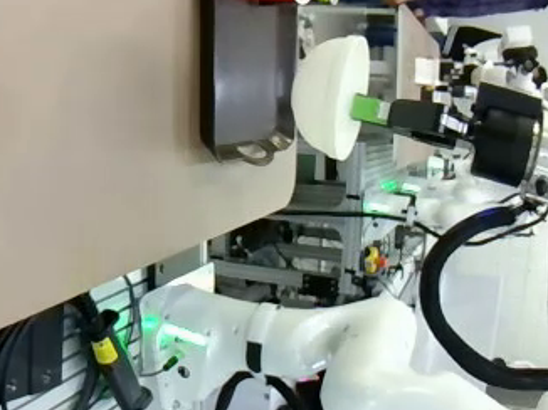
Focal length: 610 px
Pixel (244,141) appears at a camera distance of 823 mm.
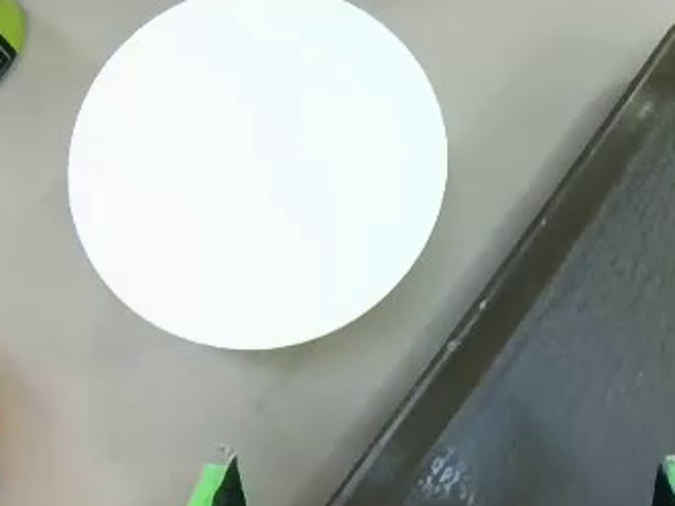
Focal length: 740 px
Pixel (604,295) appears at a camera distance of 248 mm.
